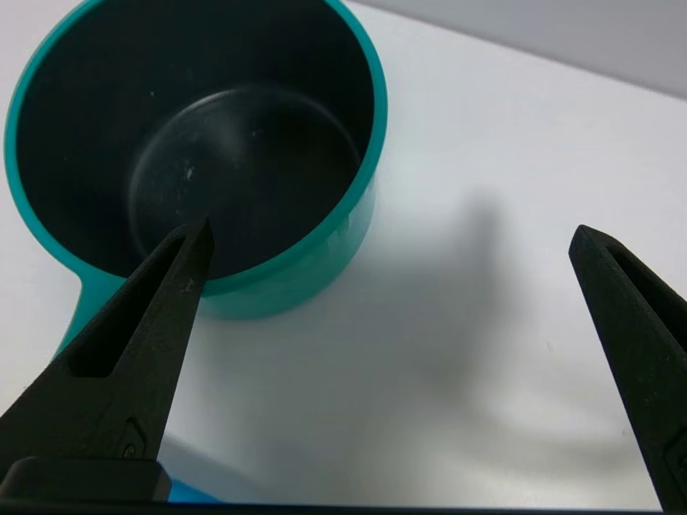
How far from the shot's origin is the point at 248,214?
0.647 feet

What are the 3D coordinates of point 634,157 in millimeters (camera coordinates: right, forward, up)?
(137, 216, 47)

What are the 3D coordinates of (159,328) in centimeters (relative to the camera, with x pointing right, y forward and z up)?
(-3.6, 9.2, -1.4)

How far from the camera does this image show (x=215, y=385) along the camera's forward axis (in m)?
0.188

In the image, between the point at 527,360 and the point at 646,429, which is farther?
the point at 527,360

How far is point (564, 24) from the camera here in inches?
9.47

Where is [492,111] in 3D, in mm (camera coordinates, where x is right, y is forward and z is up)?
(73, 228, 71)

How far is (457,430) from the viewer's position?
17.9 centimetres

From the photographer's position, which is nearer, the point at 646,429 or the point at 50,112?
the point at 646,429

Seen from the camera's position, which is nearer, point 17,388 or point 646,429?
point 646,429

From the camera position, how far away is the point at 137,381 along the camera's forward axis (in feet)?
0.271

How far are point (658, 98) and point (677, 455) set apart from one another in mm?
207

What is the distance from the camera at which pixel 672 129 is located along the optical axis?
0.722 feet

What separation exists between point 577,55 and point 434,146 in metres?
0.094

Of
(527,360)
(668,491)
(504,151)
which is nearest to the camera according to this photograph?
(668,491)

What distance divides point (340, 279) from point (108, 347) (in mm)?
121

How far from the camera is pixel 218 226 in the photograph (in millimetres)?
196

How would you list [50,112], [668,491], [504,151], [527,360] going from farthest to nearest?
[504,151] → [527,360] → [50,112] → [668,491]

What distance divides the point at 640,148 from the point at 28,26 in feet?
1.068

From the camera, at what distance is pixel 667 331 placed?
0.088 meters

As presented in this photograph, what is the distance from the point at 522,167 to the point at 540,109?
0.035m

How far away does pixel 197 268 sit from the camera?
11.7cm

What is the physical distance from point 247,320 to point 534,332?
4.71 inches
